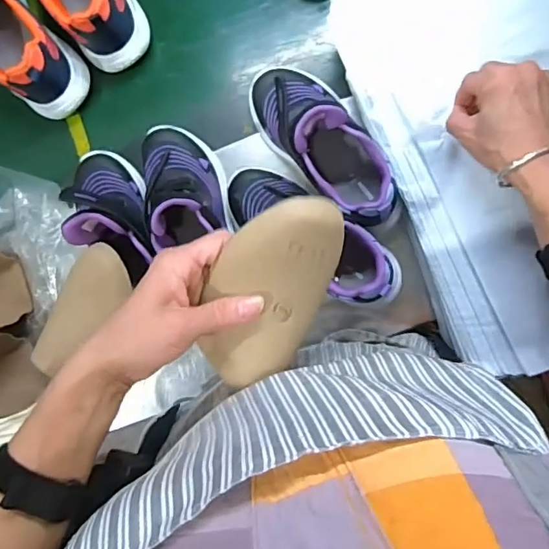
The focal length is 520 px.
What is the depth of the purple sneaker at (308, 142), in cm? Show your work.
Edges: (256, 75), (393, 213)
Physical size across the view ≈ 19.2 cm
Size in pixels = √((393 − 256)² + (213 − 75)²) = 194 px
Depth = focal length × physical size / size in pixels = 520 × 19.2 / 194 = 51.5 cm
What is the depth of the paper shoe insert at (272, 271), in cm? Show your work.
Edges: (317, 196), (224, 383)
Physical size across the view ≈ 14.5 cm
Size in pixels = √((317 − 224)² + (383 − 196)²) = 209 px
Depth = focal length × physical size / size in pixels = 520 × 14.5 / 209 = 36.1 cm
